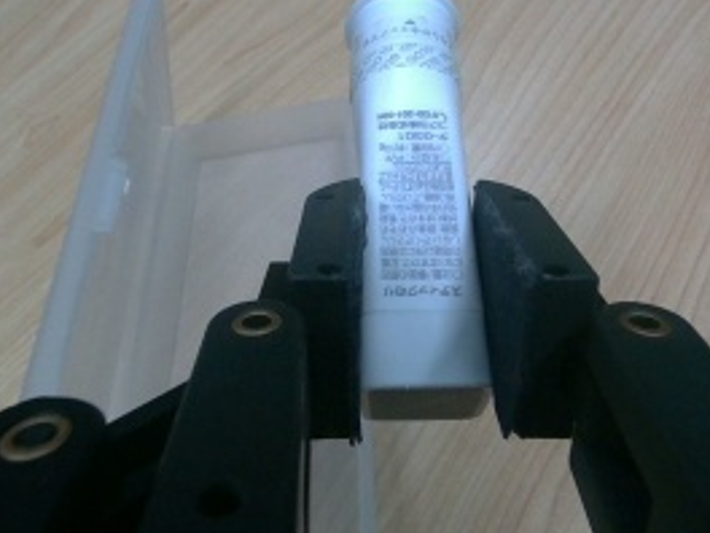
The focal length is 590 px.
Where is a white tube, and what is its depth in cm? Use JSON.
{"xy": [423, 337], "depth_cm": 9.0}
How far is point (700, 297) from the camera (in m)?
0.178
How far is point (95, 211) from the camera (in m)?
0.129
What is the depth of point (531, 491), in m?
0.159
